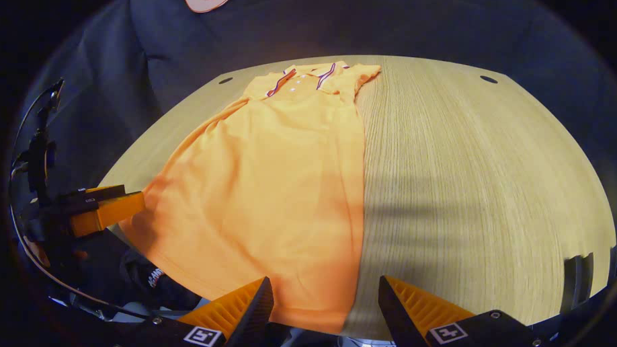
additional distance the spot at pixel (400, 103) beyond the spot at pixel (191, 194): 2.8 inches.
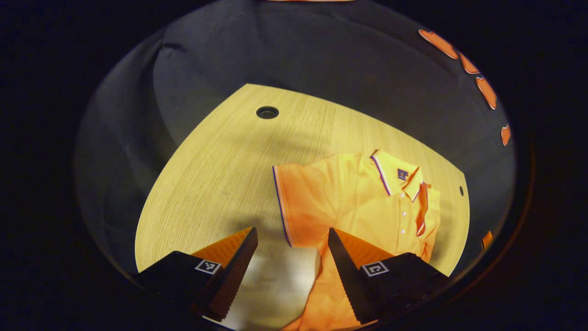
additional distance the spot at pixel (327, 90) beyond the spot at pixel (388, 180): 3.6 inches.
